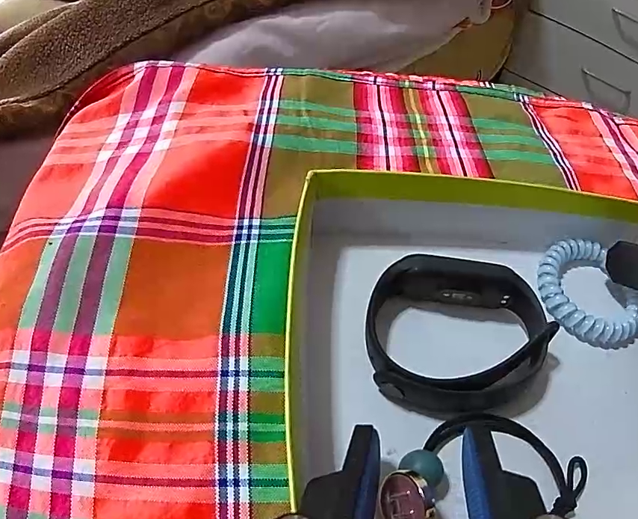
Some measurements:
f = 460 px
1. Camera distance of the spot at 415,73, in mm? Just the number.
598
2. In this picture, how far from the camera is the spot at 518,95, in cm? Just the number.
27.2
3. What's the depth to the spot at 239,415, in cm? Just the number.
13.7
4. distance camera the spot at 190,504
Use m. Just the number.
0.118
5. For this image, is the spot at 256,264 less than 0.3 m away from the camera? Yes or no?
Yes.
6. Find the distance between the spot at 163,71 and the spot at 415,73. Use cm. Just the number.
44.2
